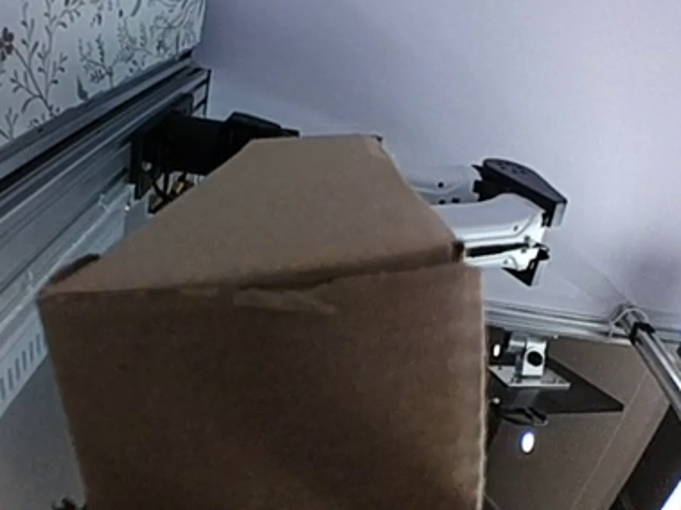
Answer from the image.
- front-most of the spot at pixel (399, 363), the spot at pixel (451, 61): The spot at pixel (399, 363)
- front-most of the spot at pixel (83, 246), the spot at pixel (394, 388): The spot at pixel (394, 388)
- front-most of the spot at pixel (220, 255), the spot at pixel (559, 31): The spot at pixel (220, 255)
- the spot at pixel (453, 288) range from camera: 0.069 m
- the spot at pixel (220, 255) ↔ the spot at pixel (559, 31) distance: 0.817 m
